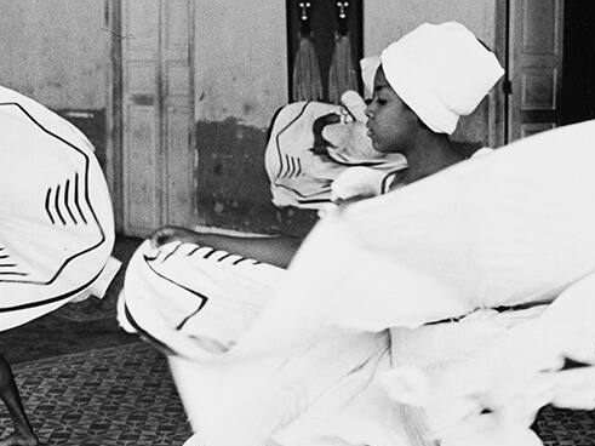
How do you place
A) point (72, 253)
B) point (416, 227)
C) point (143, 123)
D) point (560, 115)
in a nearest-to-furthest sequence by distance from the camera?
point (416, 227) → point (72, 253) → point (560, 115) → point (143, 123)

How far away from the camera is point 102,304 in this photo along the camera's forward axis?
8.66m

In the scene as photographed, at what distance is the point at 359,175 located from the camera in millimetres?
3525

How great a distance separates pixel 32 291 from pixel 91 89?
6.39 m

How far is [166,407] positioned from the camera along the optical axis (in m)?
6.04

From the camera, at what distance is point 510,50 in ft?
28.1

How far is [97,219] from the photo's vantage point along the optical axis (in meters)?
5.20

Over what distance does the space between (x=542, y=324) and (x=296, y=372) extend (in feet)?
1.86

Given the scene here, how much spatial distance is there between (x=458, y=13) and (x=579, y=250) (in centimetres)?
567

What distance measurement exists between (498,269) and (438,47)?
0.57m

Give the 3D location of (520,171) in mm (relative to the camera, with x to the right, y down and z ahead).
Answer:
(476, -110, 3034)

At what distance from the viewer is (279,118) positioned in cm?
839

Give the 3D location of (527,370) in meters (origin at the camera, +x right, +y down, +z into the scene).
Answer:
(0.49, 0.32, 3.05)

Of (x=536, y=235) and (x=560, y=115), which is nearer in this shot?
(x=536, y=235)

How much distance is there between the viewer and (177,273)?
11.0 feet

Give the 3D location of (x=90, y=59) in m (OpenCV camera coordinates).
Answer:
(-1.59, -1.25, 10.99)

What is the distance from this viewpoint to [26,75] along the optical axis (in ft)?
38.1

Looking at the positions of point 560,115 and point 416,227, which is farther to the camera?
point 560,115

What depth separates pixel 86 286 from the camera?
4.98 m

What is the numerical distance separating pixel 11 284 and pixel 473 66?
6.80ft

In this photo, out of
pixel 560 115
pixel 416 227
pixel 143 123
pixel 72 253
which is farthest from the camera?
pixel 143 123

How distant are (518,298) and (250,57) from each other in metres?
6.87

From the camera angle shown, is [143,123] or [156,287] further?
[143,123]
